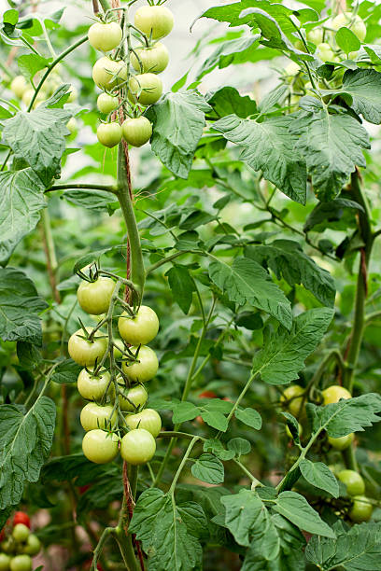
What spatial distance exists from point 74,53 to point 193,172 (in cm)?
105

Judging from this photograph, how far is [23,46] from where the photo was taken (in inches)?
27.6

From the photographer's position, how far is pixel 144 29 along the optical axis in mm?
576

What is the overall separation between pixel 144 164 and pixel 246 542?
132cm

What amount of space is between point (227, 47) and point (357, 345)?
1.77 feet

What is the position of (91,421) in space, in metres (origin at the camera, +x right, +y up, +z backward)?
(-0.10, -0.14, -0.54)

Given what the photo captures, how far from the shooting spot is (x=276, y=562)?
18.9 inches

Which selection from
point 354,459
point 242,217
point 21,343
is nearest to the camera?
point 21,343

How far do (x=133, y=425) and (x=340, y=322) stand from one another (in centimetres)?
72

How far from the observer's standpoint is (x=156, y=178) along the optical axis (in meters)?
1.17

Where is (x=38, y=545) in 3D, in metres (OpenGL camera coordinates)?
(-0.29, -0.49, -1.01)

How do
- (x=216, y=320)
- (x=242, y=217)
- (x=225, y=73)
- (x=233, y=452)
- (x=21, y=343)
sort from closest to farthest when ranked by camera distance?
(x=233, y=452) < (x=21, y=343) < (x=216, y=320) < (x=242, y=217) < (x=225, y=73)

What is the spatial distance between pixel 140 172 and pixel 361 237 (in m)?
0.85

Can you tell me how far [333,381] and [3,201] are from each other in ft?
2.43

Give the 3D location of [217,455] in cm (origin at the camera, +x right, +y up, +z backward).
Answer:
(3, -19, -60)

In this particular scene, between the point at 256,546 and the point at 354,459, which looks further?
the point at 354,459

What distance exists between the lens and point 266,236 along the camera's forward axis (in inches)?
34.0

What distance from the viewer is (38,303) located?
0.72m

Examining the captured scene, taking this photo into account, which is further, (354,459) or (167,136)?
(354,459)

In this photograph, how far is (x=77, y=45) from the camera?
0.58 meters

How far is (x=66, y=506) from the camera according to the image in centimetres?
145

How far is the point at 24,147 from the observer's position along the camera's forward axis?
500 millimetres

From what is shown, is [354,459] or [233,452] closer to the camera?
[233,452]
